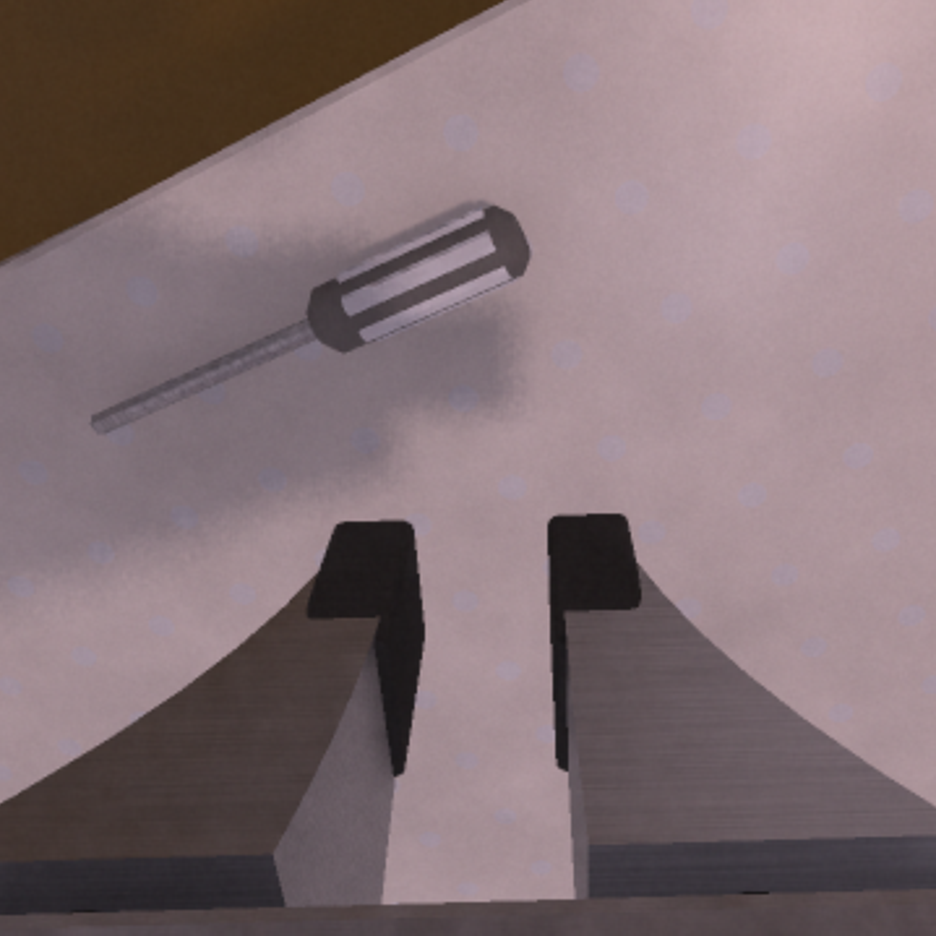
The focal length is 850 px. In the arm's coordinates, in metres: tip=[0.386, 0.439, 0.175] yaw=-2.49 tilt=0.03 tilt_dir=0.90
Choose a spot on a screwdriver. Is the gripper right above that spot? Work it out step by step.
Screwdriver: at (368, 303)
Spot straight below the gripper: (513, 302)
Offset right in the picture: about -0.029 m
Offset up in the picture: about 0.006 m
Picture right, in the arm's axes = (cos(yaw), sin(yaw)) = (cos(-2.49), sin(-2.49)) = (-0.795, -0.606)
Picture up, in the arm's axes = (-sin(yaw), cos(yaw)) = (0.606, -0.795)
Move = offset right * picture right + offset up * picture up = -0.029 * (-0.795, -0.606) + 0.006 * (0.606, -0.795) = (0.027, 0.013) m
Target = tip + move = (0.386, 0.439) + (0.027, 0.013) = (0.413, 0.452) m
Length of the move = sqrt(0.027^2 + 0.013^2) = 0.030 m
Lined up (within 0.02 m)? 0.030 >= 0.02, so no
